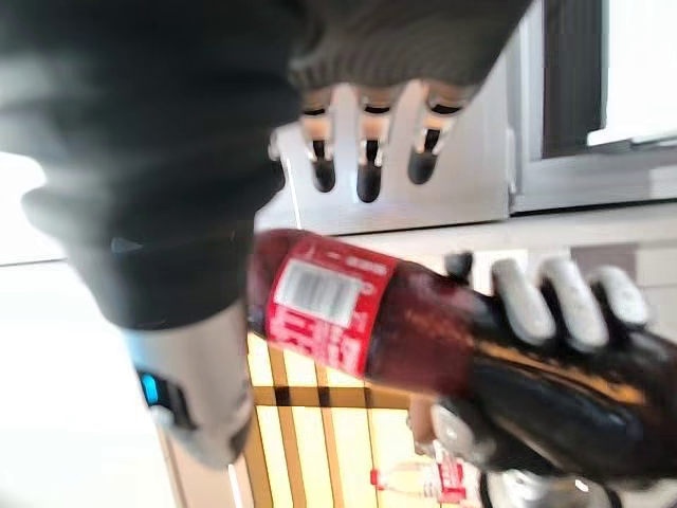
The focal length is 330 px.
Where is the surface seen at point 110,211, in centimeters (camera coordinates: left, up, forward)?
(3.7, 1.0, 5.9)

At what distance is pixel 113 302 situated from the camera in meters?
0.072

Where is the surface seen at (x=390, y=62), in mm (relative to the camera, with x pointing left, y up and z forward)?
(-15, 45, 72)

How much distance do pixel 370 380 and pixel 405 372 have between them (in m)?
0.015

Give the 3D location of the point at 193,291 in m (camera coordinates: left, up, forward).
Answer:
(0.028, -0.005, 0.073)

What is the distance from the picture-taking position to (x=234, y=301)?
0.081 m

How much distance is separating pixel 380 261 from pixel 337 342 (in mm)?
39

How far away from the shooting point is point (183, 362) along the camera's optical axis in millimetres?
82

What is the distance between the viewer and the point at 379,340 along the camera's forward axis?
13.6cm

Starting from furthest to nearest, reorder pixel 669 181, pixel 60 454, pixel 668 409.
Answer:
pixel 60 454, pixel 669 181, pixel 668 409

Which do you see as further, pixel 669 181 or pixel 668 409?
pixel 669 181

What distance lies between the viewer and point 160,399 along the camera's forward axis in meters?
0.090

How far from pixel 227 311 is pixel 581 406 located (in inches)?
5.00

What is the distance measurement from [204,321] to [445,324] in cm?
9.5

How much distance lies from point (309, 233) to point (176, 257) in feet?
0.312

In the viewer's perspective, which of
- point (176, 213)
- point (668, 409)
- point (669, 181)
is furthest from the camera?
point (669, 181)

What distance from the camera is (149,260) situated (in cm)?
6.6

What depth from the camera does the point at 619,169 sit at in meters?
0.436

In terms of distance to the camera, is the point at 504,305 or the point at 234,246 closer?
the point at 234,246

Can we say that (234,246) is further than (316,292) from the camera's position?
No

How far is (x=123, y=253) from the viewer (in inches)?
2.51

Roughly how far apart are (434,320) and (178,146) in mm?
113

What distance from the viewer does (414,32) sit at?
2.64 inches
